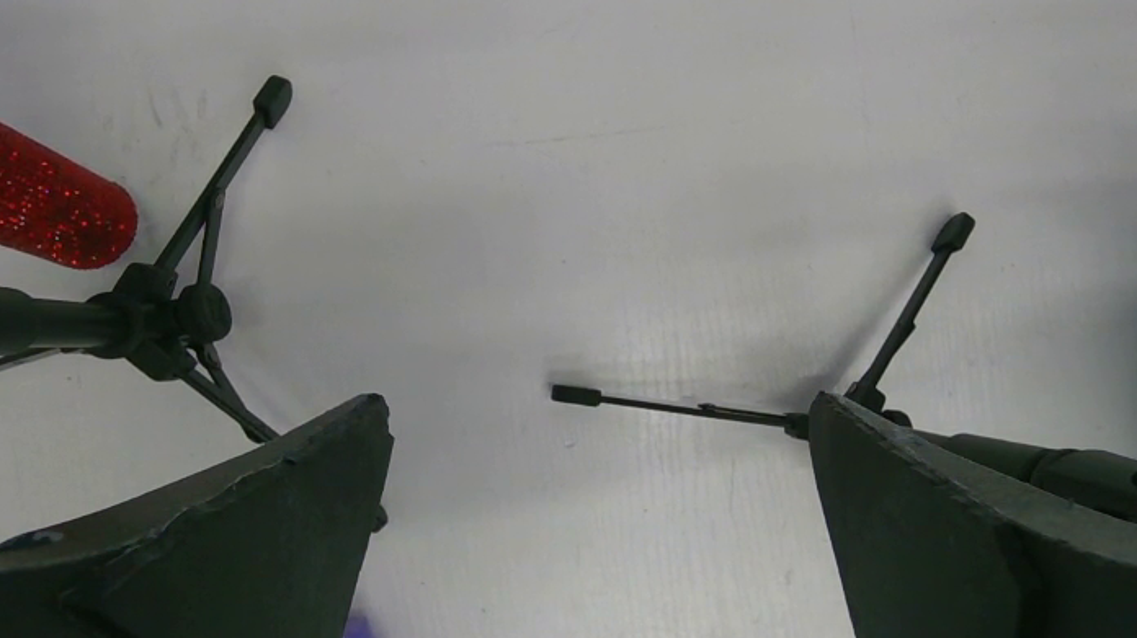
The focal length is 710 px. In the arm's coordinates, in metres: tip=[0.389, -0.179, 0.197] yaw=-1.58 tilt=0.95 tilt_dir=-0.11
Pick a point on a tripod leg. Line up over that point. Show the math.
Tripod leg: pixel (693, 408)
Going straight down, the gripper lands at: (559, 390)
Error right in the picture ≈ 0.060 m
Error up in the picture ≈ -0.008 m
Picture right, in the arm's axes = (cos(yaw), sin(yaw)) = (cos(-1.58), sin(-1.58)) = (-0.009, -1.000)
Picture up, in the arm's axes = (-sin(yaw), cos(yaw)) = (1.000, -0.009)
Move = error right · picture right + error up · picture up = 0.060 · (-0.009, -1.000) + (-0.008) · (1.000, -0.009) = (-0.009, -0.060) m
Goal = tip + move = (0.389, -0.179) + (-0.009, -0.060) = (0.380, -0.239) m
Distance to move = √((-0.009)² + (-0.060)²) = 0.061 m
Already lined up (within 0.02 m)? 0.061 ≥ 0.02, so no
